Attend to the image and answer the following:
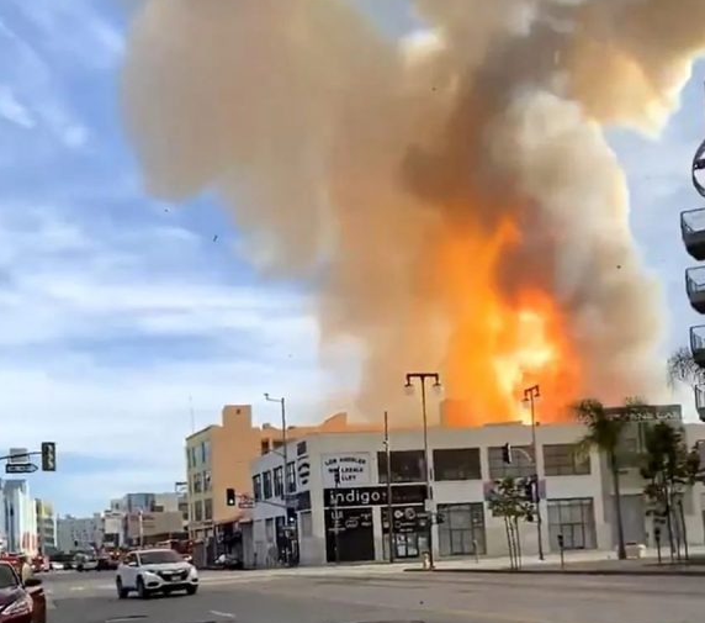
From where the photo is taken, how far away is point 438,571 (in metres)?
54.1

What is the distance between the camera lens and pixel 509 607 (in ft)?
76.0

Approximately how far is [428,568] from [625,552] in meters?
9.51

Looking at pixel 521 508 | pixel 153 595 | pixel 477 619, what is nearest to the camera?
pixel 477 619

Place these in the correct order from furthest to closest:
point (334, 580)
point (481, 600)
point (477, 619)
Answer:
1. point (334, 580)
2. point (481, 600)
3. point (477, 619)

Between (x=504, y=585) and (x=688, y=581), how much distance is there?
5561mm

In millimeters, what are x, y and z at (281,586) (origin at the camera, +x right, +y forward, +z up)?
(-2475, 42456, -9601)

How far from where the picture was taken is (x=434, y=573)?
52462mm

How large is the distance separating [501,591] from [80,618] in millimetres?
10257

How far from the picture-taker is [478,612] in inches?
867

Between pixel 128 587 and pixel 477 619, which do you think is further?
pixel 128 587

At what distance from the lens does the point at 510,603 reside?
2442cm

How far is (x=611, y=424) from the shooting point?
54097 mm

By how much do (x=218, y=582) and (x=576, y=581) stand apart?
21.3 meters

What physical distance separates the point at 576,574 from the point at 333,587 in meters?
8.59

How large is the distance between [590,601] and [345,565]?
53619 millimetres

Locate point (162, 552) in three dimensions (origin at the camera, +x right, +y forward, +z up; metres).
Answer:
(-5.93, 37.86, -7.49)

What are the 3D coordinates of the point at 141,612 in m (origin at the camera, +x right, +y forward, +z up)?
(-4.91, 28.24, -6.99)

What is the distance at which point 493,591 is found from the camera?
30479 millimetres

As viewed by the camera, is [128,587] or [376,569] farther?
[376,569]

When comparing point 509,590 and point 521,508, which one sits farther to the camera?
point 521,508

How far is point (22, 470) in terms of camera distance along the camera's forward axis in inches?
2185

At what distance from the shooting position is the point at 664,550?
64.9m
